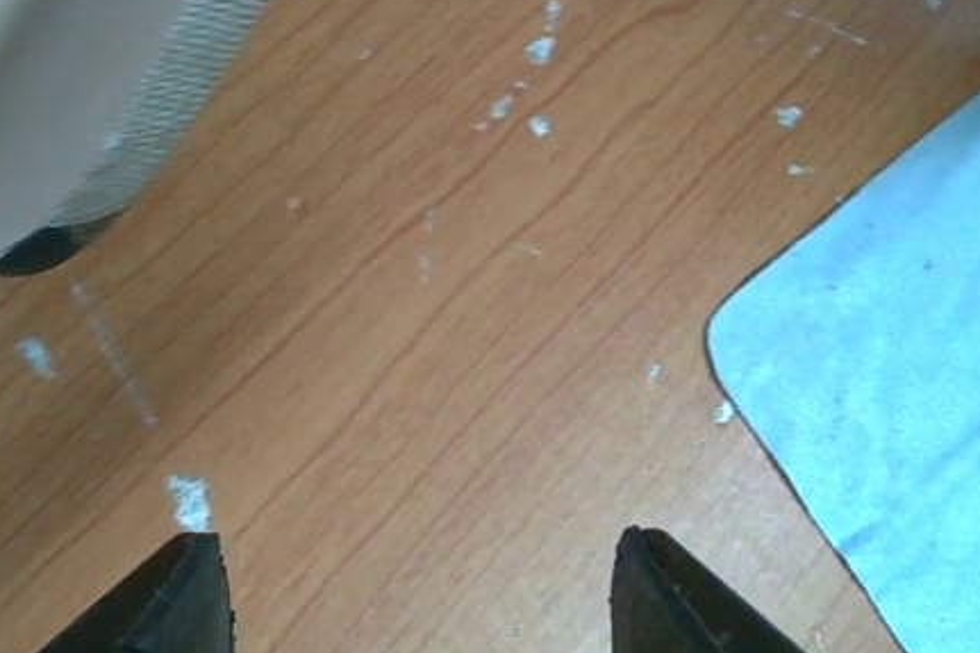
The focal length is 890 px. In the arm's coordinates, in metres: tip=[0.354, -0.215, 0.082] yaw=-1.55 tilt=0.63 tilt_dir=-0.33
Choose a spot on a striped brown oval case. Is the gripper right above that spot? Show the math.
Striped brown oval case: at (176, 12)
Where the gripper would land: (325, 511)
Offset right in the image: about -0.029 m
Offset up in the image: about 0.072 m
Image right, in the arm's axes = (cos(yaw), sin(yaw)) = (cos(-1.55), sin(-1.55)) = (0.021, -1.000)
Image up, in the arm's axes = (-sin(yaw), cos(yaw)) = (1.000, 0.021)
Move = offset right * image right + offset up * image up = -0.029 * (0.021, -1.000) + 0.072 * (1.000, 0.021) = (0.071, 0.031) m
Goal = tip + move = (0.354, -0.215) + (0.071, 0.031) = (0.425, -0.184) m
Length of the move = sqrt(0.071^2 + 0.031^2) = 0.077 m
Lined up (within 0.02 m)? 0.077 >= 0.02, so no
